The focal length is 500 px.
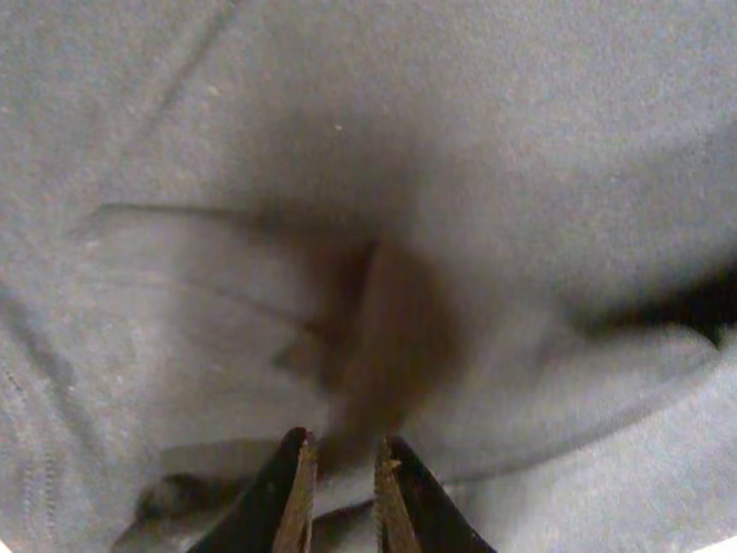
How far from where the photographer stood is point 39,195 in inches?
6.28

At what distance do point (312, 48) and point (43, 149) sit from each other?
0.092 m

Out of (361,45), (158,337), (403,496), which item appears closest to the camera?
(403,496)

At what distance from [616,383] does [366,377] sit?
84 millimetres

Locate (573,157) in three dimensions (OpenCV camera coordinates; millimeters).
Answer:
(63, -37, 155)

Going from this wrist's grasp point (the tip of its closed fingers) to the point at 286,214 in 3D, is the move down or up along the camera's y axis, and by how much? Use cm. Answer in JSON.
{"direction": "up", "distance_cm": 5.4}

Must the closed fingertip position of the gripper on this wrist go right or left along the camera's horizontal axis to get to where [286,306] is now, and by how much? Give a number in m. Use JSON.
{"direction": "left", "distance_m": 0.023}

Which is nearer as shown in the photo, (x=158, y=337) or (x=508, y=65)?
(x=508, y=65)

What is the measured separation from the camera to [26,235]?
0.533 ft

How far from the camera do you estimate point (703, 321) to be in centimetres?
16.6

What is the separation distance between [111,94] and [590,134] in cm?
14.8

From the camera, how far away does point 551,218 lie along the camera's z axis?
0.522 feet

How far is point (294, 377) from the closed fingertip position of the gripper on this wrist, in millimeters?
80

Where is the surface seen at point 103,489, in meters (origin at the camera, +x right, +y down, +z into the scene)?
(-0.102, 0.081, 0.185)

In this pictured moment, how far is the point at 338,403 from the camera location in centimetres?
17.4

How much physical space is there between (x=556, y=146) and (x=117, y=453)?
187mm

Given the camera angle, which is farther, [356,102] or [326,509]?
[326,509]

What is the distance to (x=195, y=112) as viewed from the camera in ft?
0.502

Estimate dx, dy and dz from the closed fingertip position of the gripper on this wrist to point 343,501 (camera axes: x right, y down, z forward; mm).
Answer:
(-5, 48, 87)

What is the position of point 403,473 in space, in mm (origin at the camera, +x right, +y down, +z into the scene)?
(5, 30, 75)

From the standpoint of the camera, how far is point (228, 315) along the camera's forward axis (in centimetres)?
16.9

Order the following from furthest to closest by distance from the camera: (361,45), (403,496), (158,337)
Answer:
(158,337) > (361,45) > (403,496)

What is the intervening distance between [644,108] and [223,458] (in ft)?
0.598

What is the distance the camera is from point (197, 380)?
17.4cm

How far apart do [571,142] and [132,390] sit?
0.170 m

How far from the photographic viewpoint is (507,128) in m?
0.154

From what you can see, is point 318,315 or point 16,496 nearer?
point 318,315
